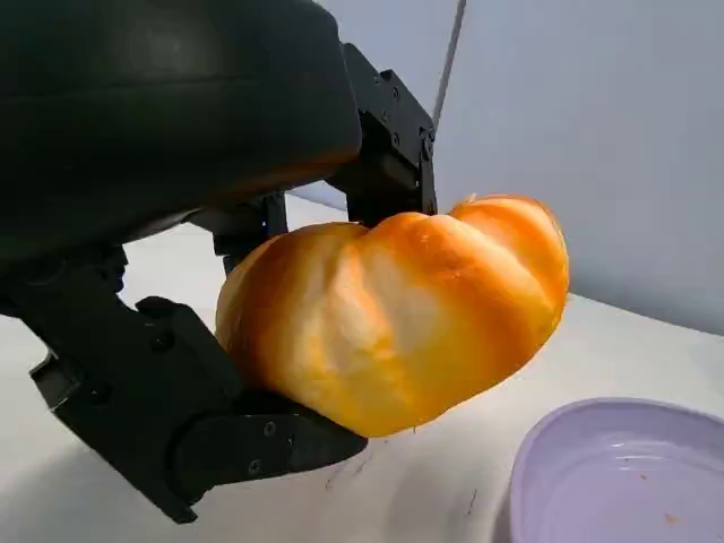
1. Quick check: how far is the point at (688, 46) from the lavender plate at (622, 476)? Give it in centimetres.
36.9
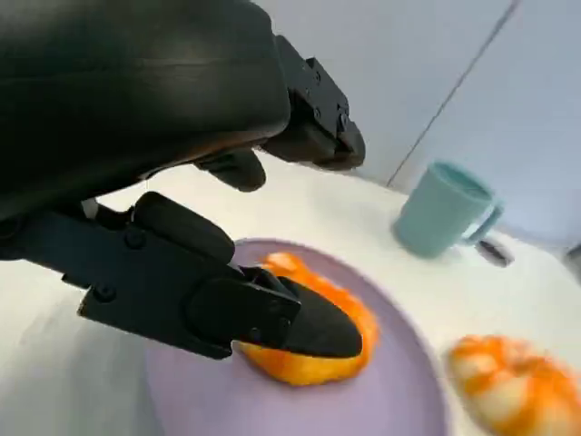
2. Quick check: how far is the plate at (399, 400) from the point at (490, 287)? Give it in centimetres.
25.2
